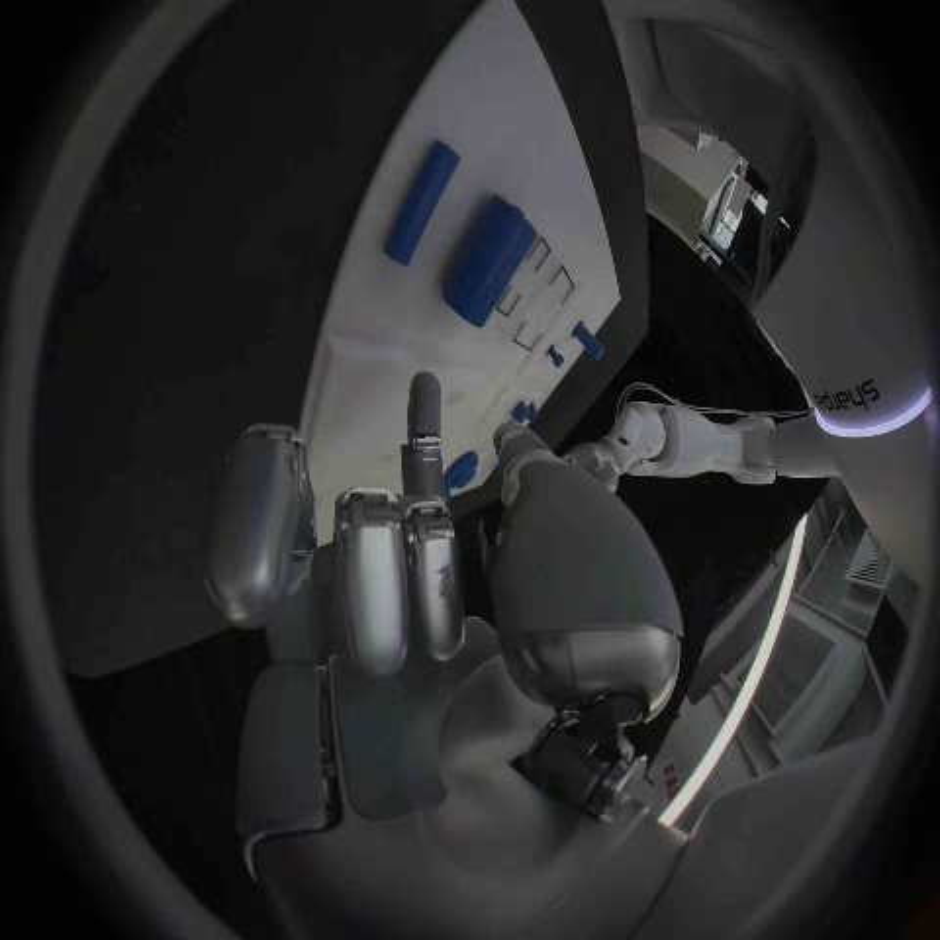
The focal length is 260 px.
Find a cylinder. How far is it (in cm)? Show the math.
Position in the image: (490, 261)
Edge pixels: (454, 311), (517, 210)
Apparent size = √((517 - 454)² + (311 - 210)²) = 119 px
Real size ≈ 6.0 cm
Distance = focal length × real size / apparent size = 260 × 6.0 / 119 = 13.1 cm
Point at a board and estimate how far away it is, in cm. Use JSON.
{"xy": [375, 333], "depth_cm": 15.2}
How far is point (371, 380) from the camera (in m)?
0.158
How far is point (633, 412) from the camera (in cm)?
41.7
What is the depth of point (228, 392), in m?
0.110
